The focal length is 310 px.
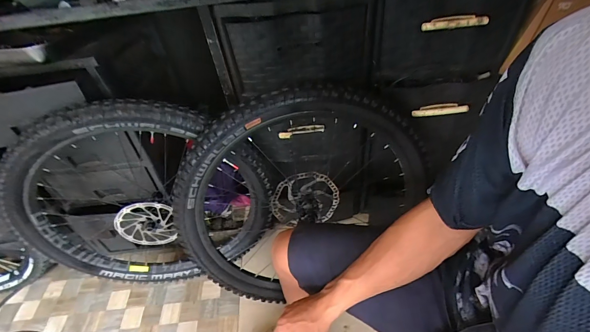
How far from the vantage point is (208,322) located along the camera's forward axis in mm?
1009

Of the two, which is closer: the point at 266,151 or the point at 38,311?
the point at 266,151

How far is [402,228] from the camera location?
455 mm

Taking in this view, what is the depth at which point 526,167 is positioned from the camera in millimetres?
256

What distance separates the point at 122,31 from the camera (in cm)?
89.6

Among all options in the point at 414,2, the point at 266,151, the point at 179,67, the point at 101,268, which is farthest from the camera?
the point at 179,67

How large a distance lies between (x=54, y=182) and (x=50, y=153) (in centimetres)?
29.1

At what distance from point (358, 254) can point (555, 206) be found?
1.090ft

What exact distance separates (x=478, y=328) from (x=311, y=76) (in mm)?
573

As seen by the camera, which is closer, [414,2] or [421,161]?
[414,2]

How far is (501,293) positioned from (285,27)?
1.942 feet

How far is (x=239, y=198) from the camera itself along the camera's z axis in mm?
1272

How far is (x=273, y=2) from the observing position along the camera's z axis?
24.01 inches

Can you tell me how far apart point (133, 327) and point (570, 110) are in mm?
1235

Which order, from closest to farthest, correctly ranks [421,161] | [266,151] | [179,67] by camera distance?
[421,161] < [266,151] < [179,67]

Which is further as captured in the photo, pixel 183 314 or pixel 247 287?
pixel 183 314

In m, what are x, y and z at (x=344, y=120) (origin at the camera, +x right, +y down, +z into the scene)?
(0.122, -0.112, 0.740)

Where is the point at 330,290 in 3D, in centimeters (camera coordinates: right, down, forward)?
(6.0, 21.1, 51.9)

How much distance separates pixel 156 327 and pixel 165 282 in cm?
14.6

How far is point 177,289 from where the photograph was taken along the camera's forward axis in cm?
110.2

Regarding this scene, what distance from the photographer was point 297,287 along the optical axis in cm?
64.2

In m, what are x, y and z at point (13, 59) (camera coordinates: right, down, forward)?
(-0.604, -0.228, 0.660)

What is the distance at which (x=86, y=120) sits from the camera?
0.66 meters
